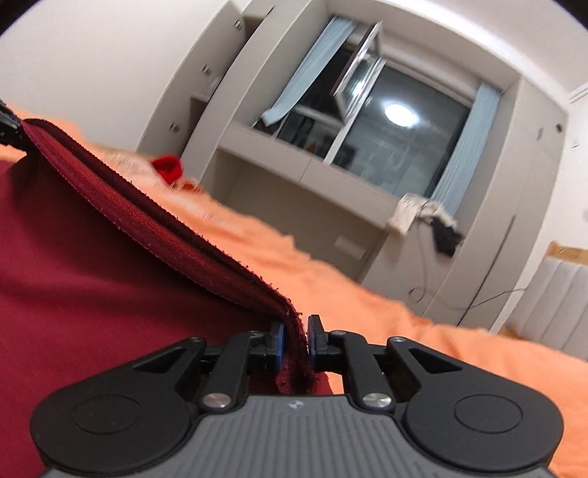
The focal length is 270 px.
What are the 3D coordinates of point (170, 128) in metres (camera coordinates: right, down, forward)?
(-1.089, -1.076, 1.966)

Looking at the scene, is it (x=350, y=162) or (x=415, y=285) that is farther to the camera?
(x=350, y=162)

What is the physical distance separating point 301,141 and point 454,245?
1735 millimetres

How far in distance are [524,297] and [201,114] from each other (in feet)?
9.225

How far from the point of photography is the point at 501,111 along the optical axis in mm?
1647

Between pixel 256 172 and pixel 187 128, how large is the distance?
77.7 cm

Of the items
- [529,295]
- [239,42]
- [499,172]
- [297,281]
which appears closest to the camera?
[297,281]

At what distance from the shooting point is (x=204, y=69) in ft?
6.135

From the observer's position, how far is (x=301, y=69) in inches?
82.75

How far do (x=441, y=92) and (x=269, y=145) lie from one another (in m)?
1.963

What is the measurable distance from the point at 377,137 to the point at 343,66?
0.861m

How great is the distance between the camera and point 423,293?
5.428 ft

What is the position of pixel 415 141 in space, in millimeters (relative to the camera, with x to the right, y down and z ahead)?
(1178, -1130, 2378)

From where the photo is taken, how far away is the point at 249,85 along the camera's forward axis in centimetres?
178.0

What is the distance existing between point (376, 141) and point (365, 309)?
2.374 m

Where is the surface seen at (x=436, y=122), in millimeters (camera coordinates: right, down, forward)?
(1418, -1347, 2297)

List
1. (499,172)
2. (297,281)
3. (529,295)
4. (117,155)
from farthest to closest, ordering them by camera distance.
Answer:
(499,172) → (529,295) → (117,155) → (297,281)

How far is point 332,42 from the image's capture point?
79.50 inches

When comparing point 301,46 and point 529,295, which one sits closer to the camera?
point 529,295

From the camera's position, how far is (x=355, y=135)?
245.8cm

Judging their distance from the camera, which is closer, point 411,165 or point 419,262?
point 419,262

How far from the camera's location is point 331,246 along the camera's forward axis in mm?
2307

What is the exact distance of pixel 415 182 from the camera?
243.3 centimetres
